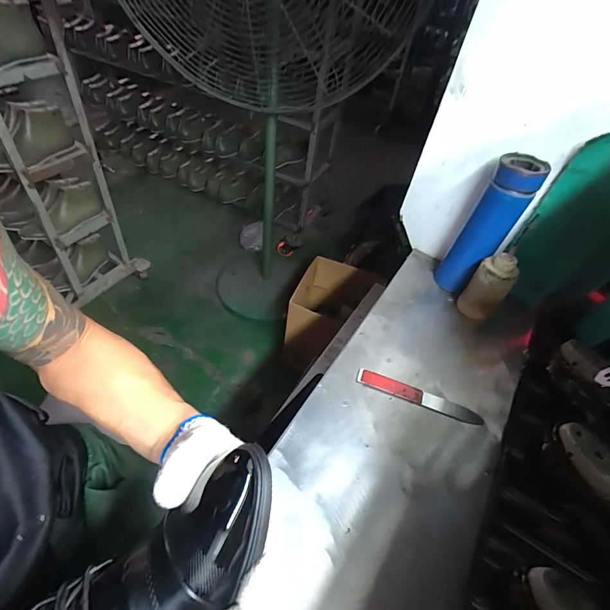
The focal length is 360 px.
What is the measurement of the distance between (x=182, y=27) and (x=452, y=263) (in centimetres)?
129.1

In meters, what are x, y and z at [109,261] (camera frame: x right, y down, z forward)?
(-0.773, -0.171, 1.393)

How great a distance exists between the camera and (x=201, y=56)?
1.246m

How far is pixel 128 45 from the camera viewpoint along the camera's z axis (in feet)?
4.951

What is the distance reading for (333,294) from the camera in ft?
4.372

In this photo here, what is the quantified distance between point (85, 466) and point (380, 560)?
36.6cm

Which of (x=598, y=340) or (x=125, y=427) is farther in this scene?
(x=598, y=340)

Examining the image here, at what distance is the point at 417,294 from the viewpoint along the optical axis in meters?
0.636

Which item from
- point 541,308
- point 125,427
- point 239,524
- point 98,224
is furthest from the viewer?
point 98,224

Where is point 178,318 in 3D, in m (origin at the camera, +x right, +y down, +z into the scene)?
(-0.532, 0.058, 1.491)

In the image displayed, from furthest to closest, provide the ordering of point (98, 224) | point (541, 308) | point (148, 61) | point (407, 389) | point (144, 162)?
1. point (144, 162)
2. point (148, 61)
3. point (98, 224)
4. point (541, 308)
5. point (407, 389)

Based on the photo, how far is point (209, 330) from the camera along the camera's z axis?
145.2cm

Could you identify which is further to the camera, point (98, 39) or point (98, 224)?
point (98, 39)

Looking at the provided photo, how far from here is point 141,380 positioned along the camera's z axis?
1.219ft

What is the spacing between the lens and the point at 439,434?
1.533 ft

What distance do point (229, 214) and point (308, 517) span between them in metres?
1.639

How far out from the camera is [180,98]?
1.677m

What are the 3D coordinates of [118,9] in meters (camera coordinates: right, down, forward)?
(-0.783, -1.237, 1.503)

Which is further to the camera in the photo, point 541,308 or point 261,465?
point 541,308

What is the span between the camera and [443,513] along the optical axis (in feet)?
1.315

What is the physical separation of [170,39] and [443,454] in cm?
165.2

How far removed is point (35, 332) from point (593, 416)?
2.223 ft

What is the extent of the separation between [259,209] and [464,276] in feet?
4.070
